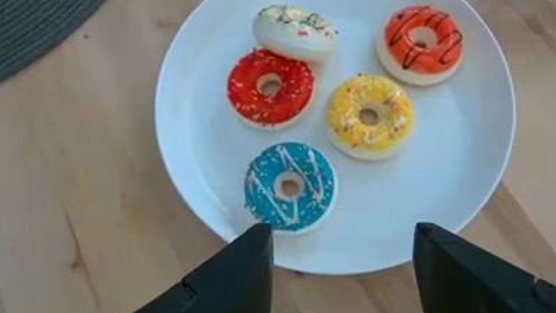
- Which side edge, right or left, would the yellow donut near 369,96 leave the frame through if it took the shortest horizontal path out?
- right
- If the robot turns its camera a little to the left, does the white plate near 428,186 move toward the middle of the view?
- no
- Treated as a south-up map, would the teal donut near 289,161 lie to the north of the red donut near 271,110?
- yes
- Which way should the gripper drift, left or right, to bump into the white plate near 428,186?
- right
